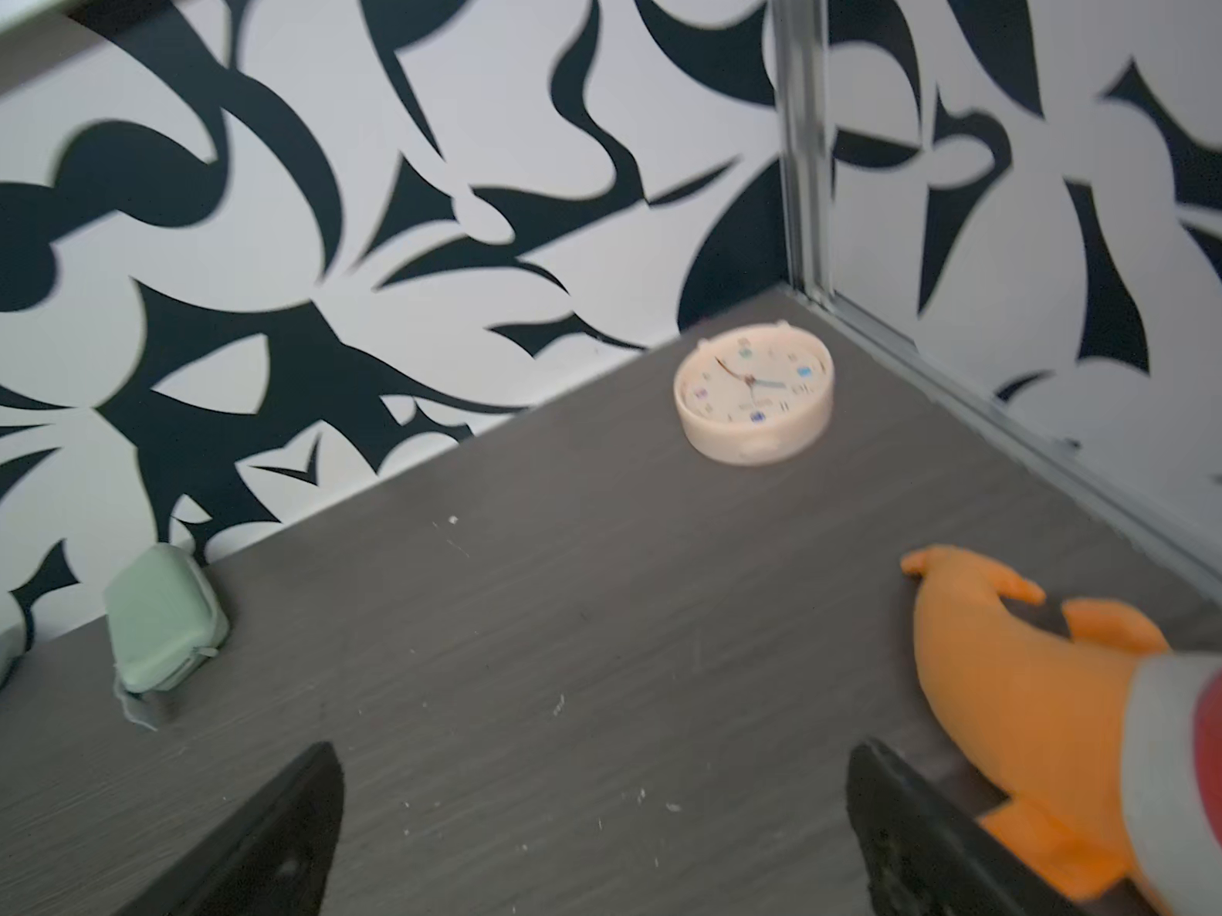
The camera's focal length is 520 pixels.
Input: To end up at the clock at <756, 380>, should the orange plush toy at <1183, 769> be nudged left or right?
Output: left
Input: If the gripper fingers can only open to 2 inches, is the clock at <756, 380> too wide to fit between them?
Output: Yes
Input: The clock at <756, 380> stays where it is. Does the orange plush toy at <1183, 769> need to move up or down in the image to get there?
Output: up
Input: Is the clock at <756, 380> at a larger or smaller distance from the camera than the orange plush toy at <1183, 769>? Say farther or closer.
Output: farther
